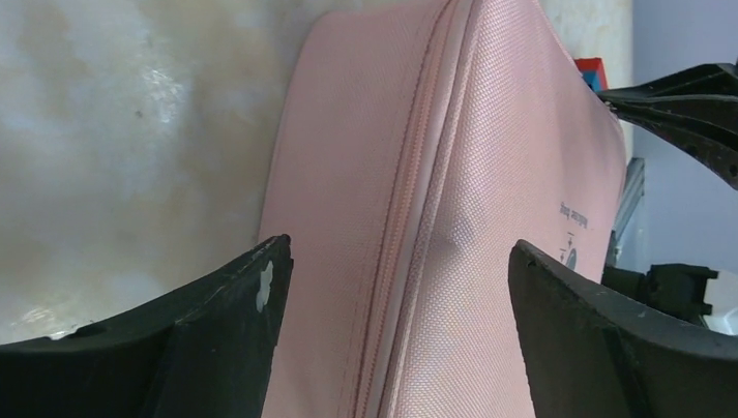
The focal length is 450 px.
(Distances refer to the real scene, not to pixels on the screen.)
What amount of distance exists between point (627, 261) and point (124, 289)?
865 millimetres

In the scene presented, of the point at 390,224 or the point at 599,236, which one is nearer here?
the point at 390,224

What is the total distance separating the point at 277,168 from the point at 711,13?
0.743 m

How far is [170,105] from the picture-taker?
0.177 metres

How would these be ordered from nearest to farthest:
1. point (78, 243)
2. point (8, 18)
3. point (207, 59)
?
point (8, 18)
point (78, 243)
point (207, 59)

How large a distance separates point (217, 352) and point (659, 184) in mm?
925

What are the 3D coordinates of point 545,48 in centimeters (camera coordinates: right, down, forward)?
(7.9, -7.2, 19.3)

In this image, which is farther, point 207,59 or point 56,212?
point 207,59

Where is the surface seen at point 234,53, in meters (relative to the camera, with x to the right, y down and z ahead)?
(-0.058, -0.067, 0.193)

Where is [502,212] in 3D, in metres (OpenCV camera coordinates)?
(0.053, 0.001, 0.174)

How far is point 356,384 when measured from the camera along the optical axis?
15.0 cm

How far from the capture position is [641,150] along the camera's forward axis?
0.795 meters

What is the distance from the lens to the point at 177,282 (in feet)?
0.625

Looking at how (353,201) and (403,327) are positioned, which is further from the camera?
(353,201)

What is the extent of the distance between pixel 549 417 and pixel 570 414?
15 millimetres

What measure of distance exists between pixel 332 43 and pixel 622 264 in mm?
769

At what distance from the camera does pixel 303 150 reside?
191mm

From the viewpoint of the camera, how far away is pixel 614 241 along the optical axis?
695 mm

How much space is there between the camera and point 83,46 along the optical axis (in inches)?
6.04

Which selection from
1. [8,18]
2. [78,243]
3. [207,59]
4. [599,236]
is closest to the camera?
[8,18]

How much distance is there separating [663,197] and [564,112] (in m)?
0.757

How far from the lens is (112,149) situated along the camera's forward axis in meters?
0.165

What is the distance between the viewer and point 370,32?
181 mm
